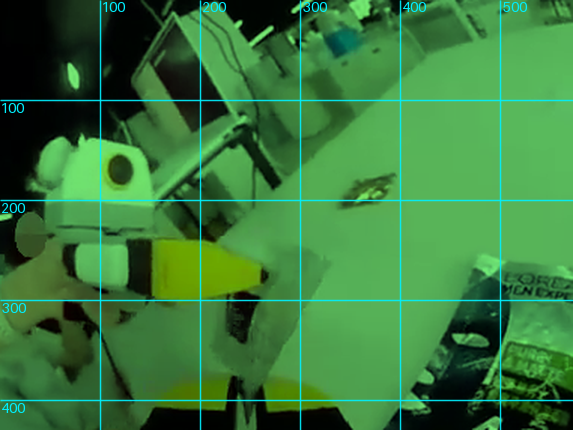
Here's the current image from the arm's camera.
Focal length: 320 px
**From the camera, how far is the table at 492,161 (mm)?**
~283 mm

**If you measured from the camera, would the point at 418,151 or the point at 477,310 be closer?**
the point at 477,310

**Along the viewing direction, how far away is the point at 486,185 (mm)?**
~263 mm

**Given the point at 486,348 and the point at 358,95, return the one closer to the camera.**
the point at 486,348

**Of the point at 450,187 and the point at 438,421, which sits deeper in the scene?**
the point at 450,187

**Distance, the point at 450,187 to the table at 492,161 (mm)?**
~60 mm

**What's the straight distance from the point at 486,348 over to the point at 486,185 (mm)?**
~174 mm

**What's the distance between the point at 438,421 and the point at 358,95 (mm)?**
~2951 mm

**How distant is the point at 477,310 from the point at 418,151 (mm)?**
~273 mm

